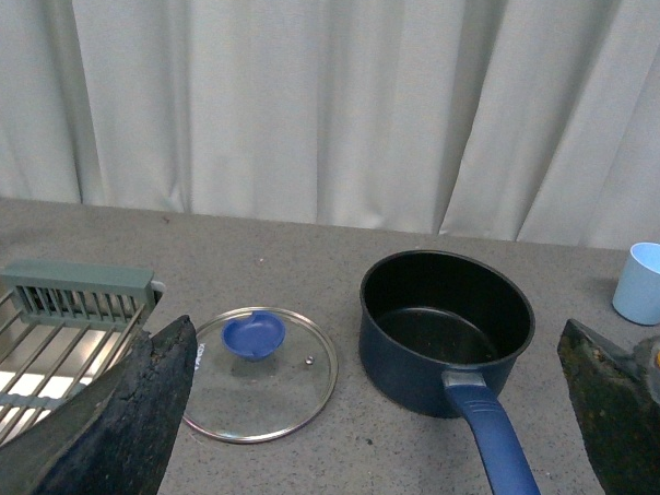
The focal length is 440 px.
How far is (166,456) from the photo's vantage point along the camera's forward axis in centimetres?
8.6

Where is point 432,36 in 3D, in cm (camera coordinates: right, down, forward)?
(12.7, -26.2, 54.1)

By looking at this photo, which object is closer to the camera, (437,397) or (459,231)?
(437,397)

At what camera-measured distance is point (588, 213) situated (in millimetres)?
664

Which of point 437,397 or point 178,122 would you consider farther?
point 178,122

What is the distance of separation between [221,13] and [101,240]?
36.1cm

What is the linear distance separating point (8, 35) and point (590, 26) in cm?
75.4

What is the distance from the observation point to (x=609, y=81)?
0.546 m

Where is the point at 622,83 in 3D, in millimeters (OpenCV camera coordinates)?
(371, -208, 547)

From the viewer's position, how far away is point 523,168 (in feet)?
2.120

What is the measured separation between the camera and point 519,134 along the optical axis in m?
0.611

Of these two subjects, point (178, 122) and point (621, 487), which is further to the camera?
point (178, 122)

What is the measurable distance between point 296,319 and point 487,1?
455 millimetres

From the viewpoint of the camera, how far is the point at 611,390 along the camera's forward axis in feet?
0.263

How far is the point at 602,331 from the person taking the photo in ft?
1.762

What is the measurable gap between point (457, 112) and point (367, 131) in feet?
0.416

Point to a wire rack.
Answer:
(51, 313)

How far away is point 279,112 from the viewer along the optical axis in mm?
611
